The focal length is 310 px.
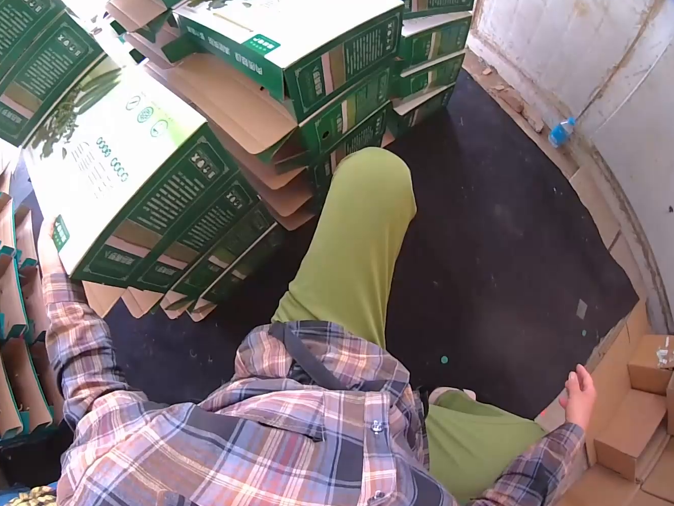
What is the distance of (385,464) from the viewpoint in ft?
0.650

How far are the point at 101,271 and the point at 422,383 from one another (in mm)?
777

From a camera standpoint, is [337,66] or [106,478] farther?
[337,66]

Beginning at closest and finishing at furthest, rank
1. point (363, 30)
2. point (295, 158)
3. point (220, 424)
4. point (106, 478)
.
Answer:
point (106, 478), point (220, 424), point (363, 30), point (295, 158)

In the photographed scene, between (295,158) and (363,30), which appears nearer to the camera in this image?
(363,30)

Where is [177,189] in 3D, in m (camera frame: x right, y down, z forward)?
(-0.207, -0.087, 0.366)

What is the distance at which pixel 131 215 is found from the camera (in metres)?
0.325

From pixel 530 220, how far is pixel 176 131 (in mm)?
1001

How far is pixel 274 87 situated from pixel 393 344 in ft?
2.187

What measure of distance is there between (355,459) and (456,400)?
19.99 inches

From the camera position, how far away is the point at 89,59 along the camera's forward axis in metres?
0.358

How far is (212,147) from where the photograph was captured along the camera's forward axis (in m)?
0.366

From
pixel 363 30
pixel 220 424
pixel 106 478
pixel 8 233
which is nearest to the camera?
pixel 106 478

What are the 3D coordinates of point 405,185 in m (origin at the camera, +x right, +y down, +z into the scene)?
(0.104, -0.099, 0.448)

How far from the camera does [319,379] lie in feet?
1.212

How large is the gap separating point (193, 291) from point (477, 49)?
143.6 cm

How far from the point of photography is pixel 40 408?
0.579 metres

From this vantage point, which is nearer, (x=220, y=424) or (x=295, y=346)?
(x=220, y=424)

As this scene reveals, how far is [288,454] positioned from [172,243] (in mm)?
386

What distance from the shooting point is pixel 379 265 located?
17.82 inches

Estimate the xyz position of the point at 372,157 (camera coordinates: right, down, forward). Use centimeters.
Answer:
(5.4, -13.7, 43.3)

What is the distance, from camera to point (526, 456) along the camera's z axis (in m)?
0.328

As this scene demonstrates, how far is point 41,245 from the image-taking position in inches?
10.90
